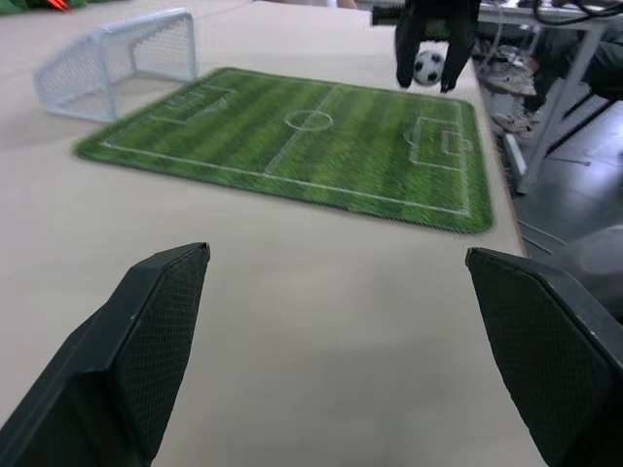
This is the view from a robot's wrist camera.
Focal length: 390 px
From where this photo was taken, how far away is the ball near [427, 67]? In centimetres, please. 28.5 cm from the camera.
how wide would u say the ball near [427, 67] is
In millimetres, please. Somewhere near 20 mm.
